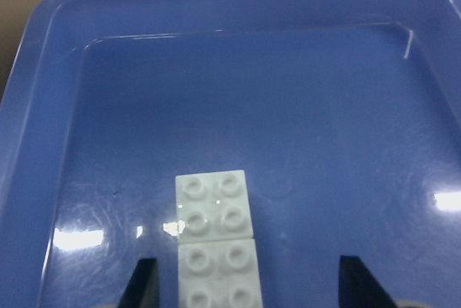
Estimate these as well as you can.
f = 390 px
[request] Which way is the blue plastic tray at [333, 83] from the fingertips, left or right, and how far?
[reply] 0.057 m right, roughly.
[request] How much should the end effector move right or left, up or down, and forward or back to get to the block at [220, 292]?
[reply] Shift 0.011 m left, 0.004 m down and 0.008 m back.
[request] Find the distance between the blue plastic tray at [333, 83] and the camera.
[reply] It's roughly 0.237 m from the lens.
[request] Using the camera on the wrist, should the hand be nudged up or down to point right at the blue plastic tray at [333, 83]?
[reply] Move up in the image.
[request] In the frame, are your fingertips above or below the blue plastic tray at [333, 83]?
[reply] The fingertips appear below the blue plastic tray at [333, 83] in the frame.
